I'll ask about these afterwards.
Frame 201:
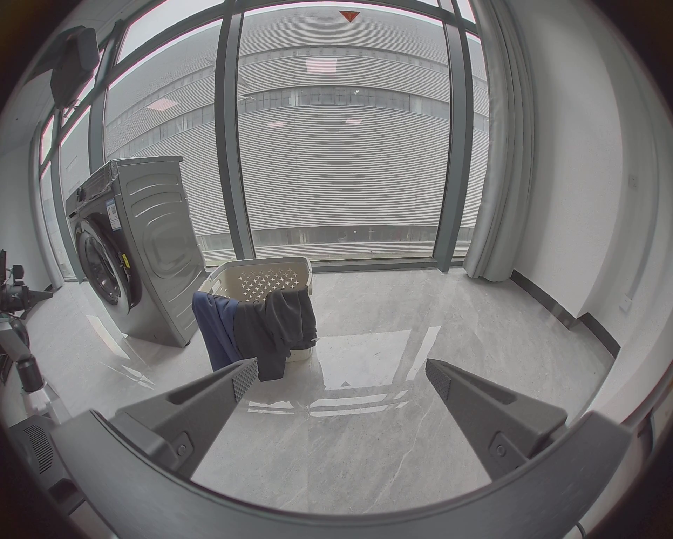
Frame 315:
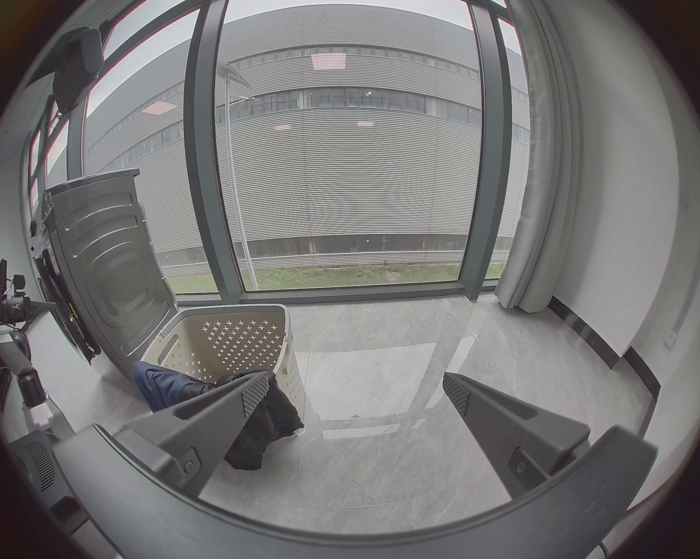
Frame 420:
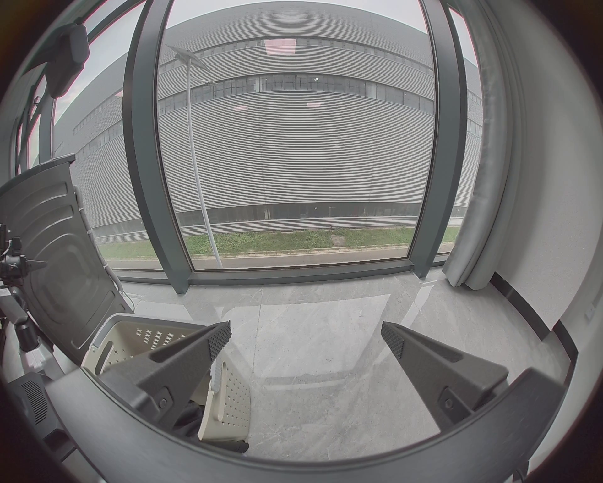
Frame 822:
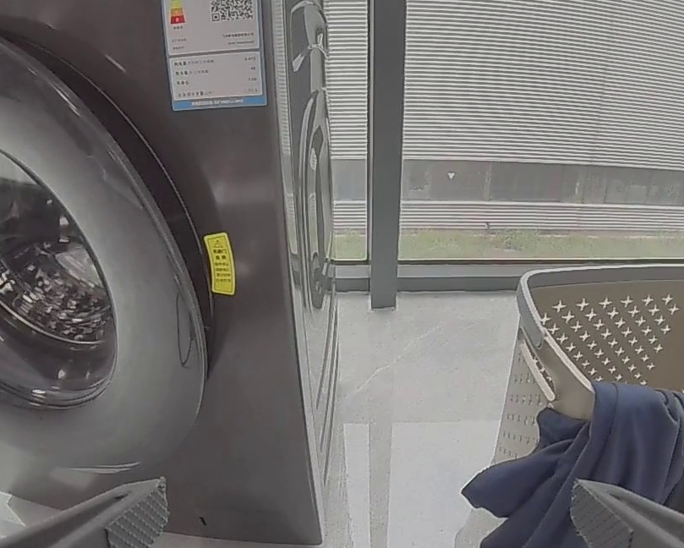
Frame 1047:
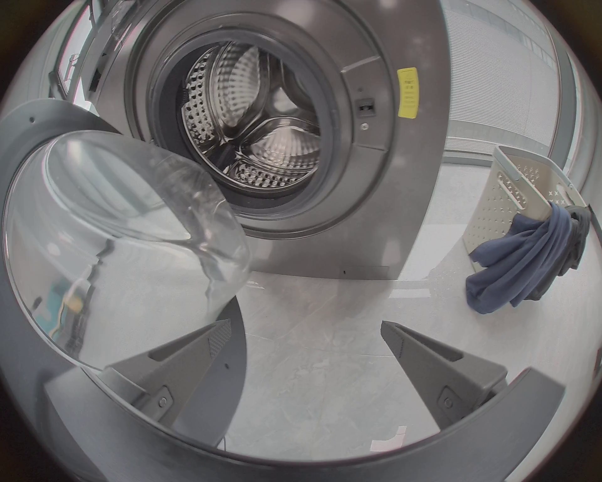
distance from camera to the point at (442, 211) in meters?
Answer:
about 0.555 metres
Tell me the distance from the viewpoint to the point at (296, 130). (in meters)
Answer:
about 0.432 metres
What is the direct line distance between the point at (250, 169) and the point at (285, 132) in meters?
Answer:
about 0.170 metres
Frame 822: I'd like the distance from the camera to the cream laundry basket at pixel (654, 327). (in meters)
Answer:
about 0.627 metres
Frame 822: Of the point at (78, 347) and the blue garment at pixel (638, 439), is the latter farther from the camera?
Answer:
nope
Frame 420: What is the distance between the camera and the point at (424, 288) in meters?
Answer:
about 0.825 metres
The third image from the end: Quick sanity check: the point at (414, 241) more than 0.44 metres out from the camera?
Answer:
yep
